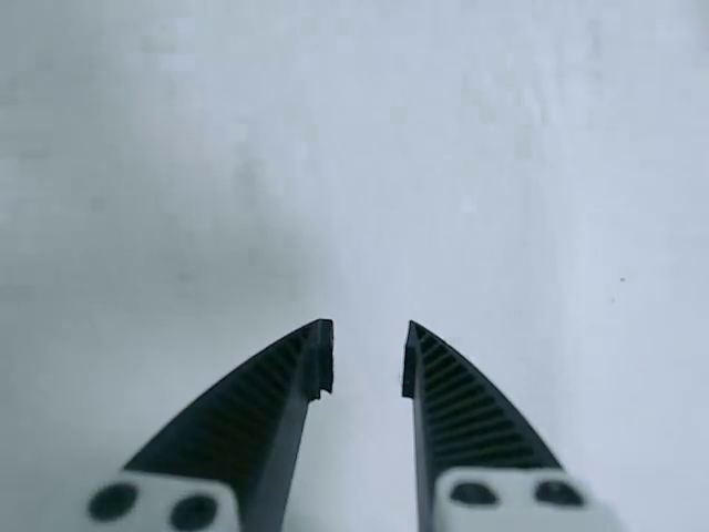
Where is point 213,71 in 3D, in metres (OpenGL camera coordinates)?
(-0.050, 0.065, -0.166)

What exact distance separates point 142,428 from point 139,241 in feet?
0.22

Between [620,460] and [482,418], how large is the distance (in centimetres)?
10.7

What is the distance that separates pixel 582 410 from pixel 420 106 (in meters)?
0.12

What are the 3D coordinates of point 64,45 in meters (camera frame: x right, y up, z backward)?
(-0.101, 0.074, -0.167)

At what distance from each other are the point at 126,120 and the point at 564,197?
148 mm

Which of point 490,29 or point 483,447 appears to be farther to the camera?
point 490,29

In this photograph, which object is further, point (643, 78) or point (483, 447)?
point (643, 78)

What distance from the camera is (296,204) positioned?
0.17 meters

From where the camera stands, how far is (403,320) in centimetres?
17.0

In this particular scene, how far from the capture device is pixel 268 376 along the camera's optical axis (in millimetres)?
111

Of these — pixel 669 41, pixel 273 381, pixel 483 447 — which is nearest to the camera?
pixel 483 447

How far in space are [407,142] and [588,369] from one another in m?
0.10

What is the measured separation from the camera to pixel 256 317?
17.3 cm

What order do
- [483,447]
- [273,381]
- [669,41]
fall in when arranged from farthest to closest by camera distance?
[669,41]
[273,381]
[483,447]

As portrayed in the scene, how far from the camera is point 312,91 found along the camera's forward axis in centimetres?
16.5

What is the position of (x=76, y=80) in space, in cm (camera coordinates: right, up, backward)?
(-9.7, 6.2, -16.8)

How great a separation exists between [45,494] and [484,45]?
0.723 ft

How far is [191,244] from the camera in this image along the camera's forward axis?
0.17 metres

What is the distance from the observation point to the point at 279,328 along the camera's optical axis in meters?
0.17

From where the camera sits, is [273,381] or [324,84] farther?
[324,84]

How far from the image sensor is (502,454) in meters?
0.09

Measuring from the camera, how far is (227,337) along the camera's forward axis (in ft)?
0.57
